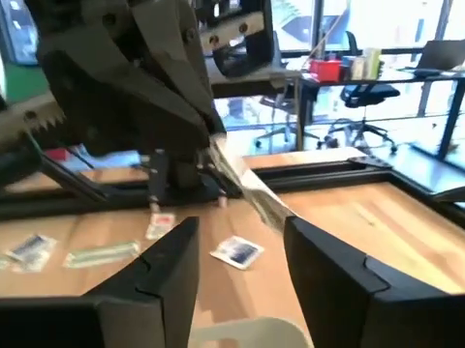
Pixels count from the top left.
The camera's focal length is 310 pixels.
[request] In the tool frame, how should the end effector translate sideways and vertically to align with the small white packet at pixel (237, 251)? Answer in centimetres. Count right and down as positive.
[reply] (1.5, 17.7)
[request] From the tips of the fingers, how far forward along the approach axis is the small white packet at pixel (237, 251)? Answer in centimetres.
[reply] 24.1
